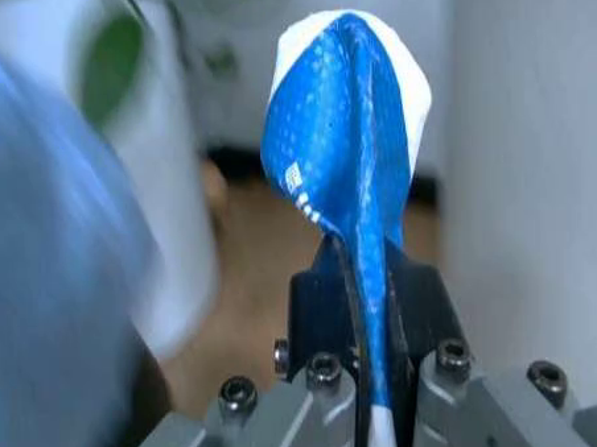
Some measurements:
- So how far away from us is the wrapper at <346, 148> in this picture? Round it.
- Roughly 13 centimetres from the viewpoint.
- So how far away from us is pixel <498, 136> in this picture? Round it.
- Roughly 25 centimetres from the viewpoint.
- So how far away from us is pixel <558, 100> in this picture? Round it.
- Roughly 20 centimetres from the viewpoint.
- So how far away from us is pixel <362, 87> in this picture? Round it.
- Roughly 13 centimetres from the viewpoint.
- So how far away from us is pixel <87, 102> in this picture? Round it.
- Roughly 37 centimetres from the viewpoint.
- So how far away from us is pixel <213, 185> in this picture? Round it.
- Roughly 92 centimetres from the viewpoint.
